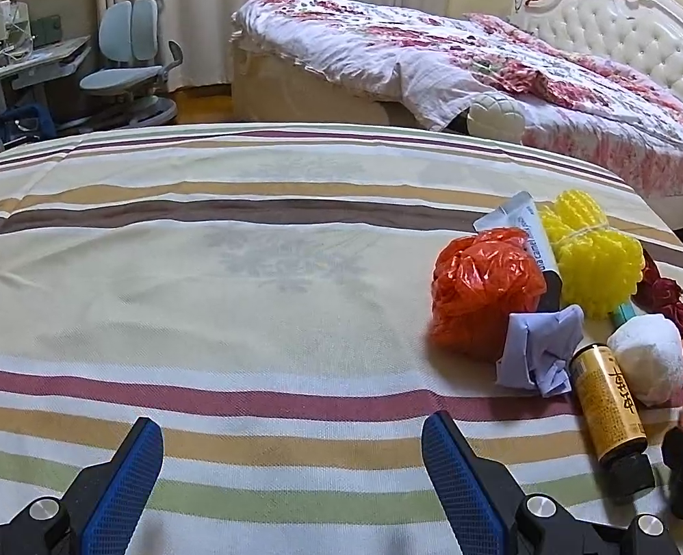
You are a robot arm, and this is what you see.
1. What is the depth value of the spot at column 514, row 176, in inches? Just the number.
13.6
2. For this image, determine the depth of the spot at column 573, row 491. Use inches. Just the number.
5.1
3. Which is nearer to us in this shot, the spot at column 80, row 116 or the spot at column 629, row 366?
spot at column 629, row 366
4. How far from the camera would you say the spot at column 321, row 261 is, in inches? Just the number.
8.8
